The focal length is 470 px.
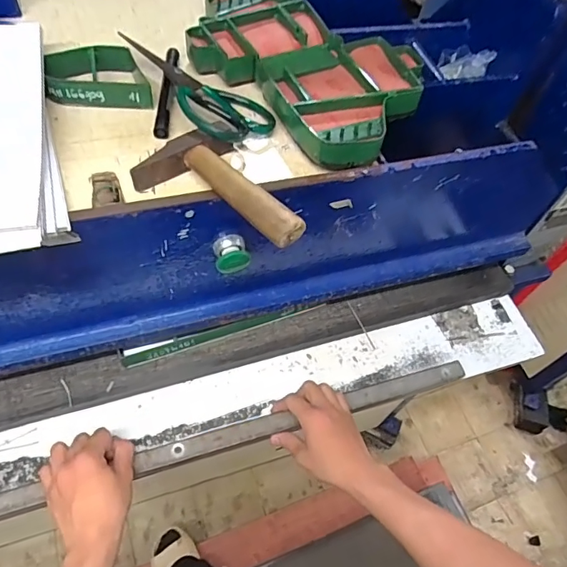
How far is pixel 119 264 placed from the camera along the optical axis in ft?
1.609

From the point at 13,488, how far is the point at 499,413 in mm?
1680

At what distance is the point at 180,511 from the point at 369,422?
0.666 m

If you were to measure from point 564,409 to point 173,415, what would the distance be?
163.5 centimetres

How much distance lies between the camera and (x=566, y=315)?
1.477m

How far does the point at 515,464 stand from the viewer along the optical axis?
1.668 m

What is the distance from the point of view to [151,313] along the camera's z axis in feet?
1.908

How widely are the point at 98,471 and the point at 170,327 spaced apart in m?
0.181

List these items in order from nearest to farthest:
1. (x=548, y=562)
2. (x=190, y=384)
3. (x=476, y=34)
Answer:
(x=190, y=384) → (x=476, y=34) → (x=548, y=562)

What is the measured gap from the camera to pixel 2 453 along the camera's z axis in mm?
562

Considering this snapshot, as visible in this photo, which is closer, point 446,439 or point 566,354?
point 566,354

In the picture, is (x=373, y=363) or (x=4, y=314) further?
(x=373, y=363)

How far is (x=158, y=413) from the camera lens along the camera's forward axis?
612mm

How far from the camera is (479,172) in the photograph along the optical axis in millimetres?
553

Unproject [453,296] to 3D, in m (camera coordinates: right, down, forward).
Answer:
(0.266, 0.021, 0.738)

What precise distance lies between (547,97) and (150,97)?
1.738 ft

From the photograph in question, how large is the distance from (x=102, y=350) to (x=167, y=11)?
446 millimetres

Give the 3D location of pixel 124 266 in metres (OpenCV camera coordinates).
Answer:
(-0.167, -0.017, 0.496)

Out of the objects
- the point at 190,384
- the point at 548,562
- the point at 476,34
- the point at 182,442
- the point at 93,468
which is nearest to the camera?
the point at 93,468

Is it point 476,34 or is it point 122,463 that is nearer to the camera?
point 122,463

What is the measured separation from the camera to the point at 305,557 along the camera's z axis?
1344mm

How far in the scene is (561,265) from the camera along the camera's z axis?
142.7 centimetres

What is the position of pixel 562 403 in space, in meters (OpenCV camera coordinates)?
(1.082, 0.466, 1.831)
